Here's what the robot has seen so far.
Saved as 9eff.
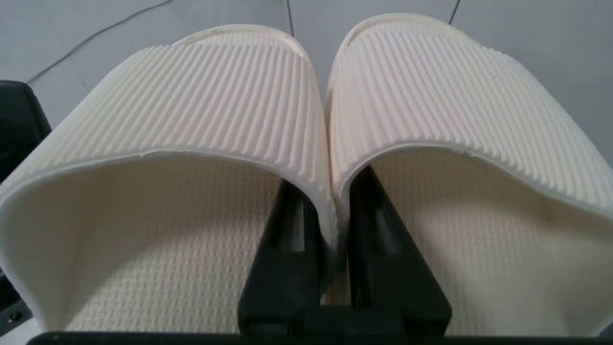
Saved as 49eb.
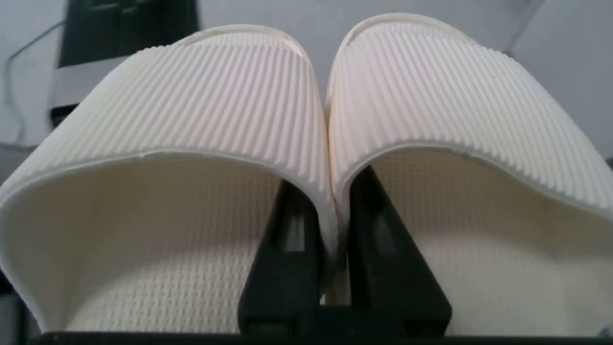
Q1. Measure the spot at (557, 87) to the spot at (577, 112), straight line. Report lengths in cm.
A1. around 5.6 cm

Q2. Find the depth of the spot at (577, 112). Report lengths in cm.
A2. around 51.8 cm

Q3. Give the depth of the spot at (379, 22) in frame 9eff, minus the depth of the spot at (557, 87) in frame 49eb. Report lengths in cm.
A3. -37.7 cm

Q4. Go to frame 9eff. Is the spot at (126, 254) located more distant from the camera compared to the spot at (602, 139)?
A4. no

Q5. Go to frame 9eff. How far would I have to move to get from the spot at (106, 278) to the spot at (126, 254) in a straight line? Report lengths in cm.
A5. around 1.0 cm

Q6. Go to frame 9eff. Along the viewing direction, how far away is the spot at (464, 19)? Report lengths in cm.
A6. around 26.6 cm

